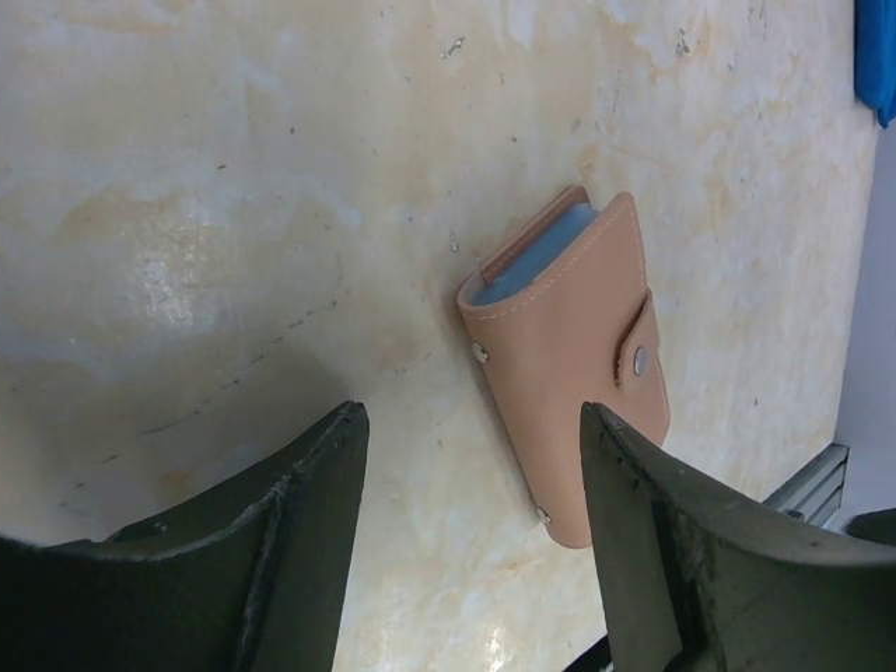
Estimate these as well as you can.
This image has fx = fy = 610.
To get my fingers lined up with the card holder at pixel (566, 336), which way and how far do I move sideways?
Right: 2.8cm

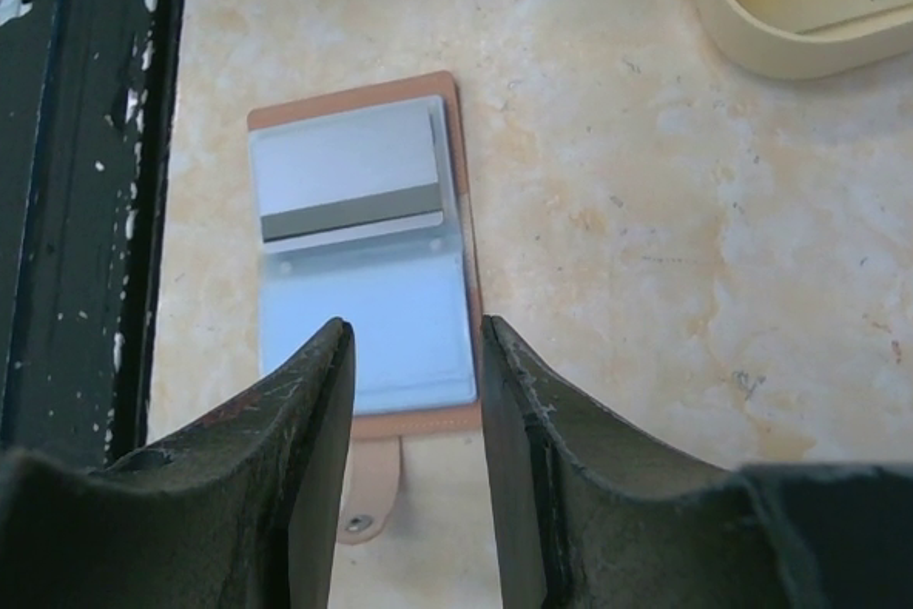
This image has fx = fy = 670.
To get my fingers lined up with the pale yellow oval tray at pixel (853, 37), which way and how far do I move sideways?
Right: 15.1cm

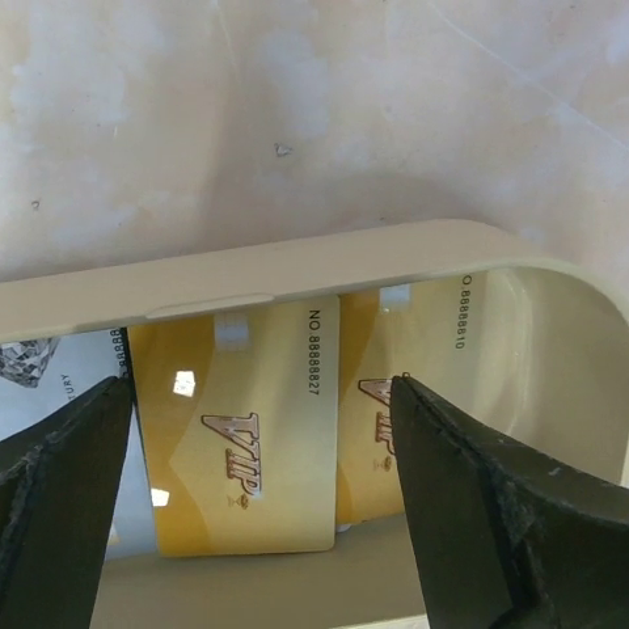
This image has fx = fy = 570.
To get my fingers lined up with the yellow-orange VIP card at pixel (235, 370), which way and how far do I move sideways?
Left: 0.6cm

